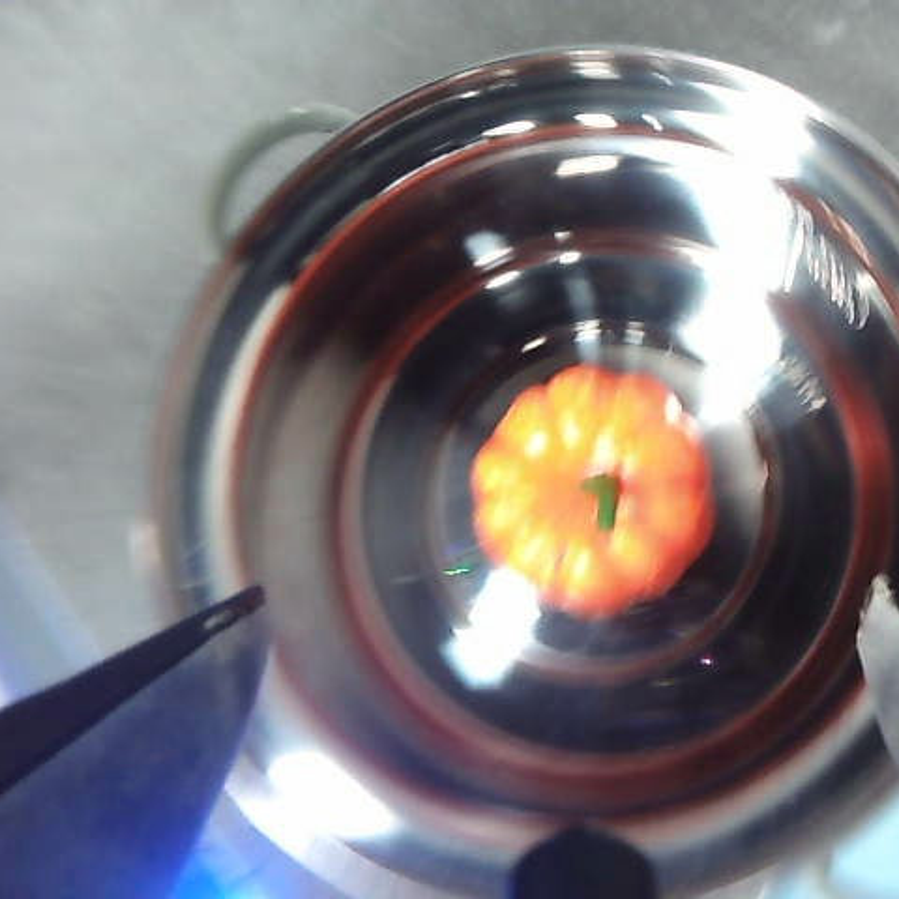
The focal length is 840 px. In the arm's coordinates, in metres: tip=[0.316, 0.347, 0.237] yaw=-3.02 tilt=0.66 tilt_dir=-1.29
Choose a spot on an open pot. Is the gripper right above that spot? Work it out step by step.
Open pot: at (592, 471)
Spot straight below the gripper: (621, 652)
Offset right in the picture ~ -0.005 m
Offset up in the picture ~ 0.050 m
Picture right, in the arm's axes = (cos(yaw), sin(yaw)) = (cos(-3.02), sin(-3.02)) = (-0.993, -0.121)
Picture up, in the arm's axes = (-sin(yaw), cos(yaw)) = (0.121, -0.993)
Move = offset right * picture right + offset up * picture up = -0.005 * (-0.993, -0.121) + 0.050 * (0.121, -0.993) = (0.011, -0.049) m
Goal = tip + move = (0.316, 0.347) + (0.011, -0.049) = (0.327, 0.298) m
Distance to move = sqrt(0.011**2 + (-0.049)**2) = 0.050 m
Lined up (within 0.02 m)? 0.050 >= 0.02, so no
